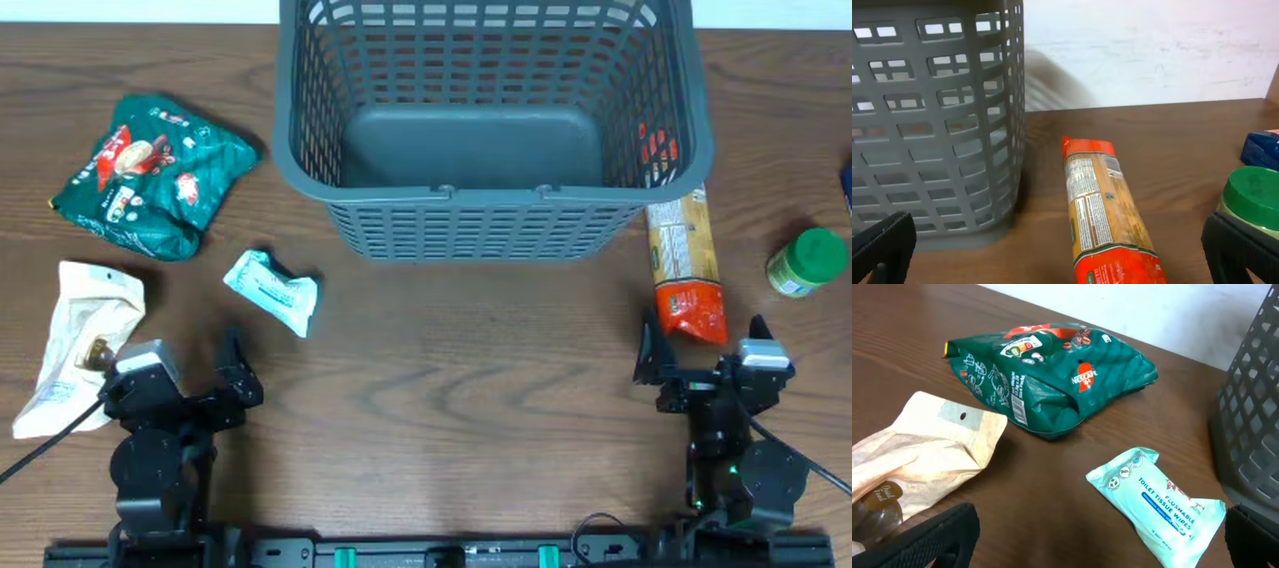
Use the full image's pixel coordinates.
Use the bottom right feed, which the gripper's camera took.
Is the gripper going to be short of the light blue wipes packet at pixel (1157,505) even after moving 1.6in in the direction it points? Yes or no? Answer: yes
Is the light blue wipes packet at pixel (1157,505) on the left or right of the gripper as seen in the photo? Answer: right
